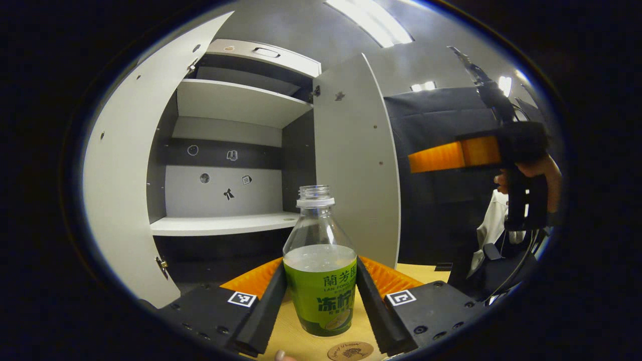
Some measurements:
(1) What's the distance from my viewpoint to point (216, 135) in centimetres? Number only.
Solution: 52.8
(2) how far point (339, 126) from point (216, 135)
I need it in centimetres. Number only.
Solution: 48.6
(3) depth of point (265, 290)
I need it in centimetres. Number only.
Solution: 7.9
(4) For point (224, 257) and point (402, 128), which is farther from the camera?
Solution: point (402, 128)
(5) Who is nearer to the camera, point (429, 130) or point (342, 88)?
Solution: point (342, 88)
